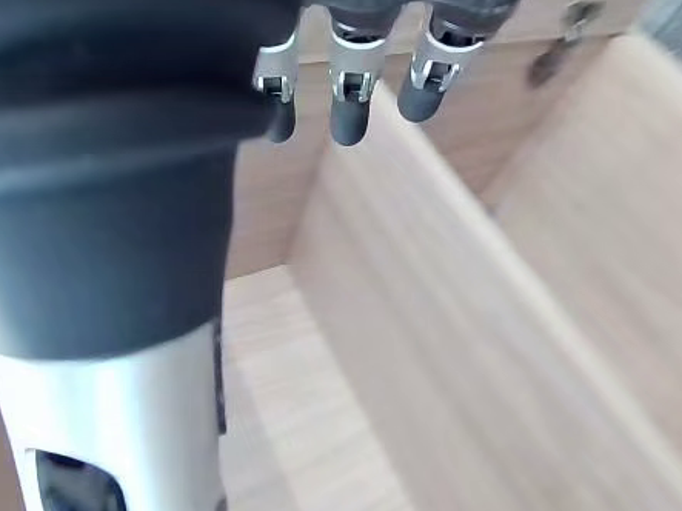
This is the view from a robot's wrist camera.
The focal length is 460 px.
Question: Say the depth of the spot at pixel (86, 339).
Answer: about 0.053 m

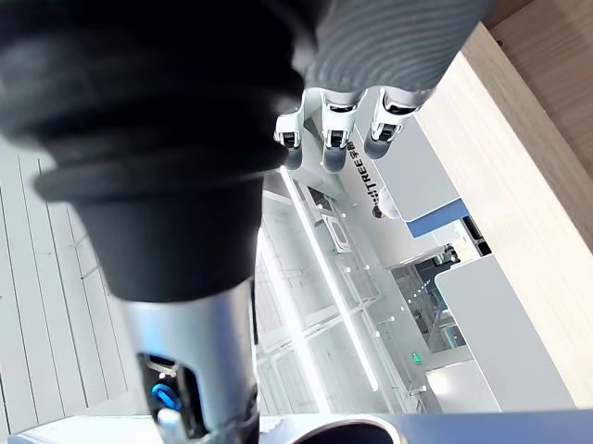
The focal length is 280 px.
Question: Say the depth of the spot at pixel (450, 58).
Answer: about 0.085 m

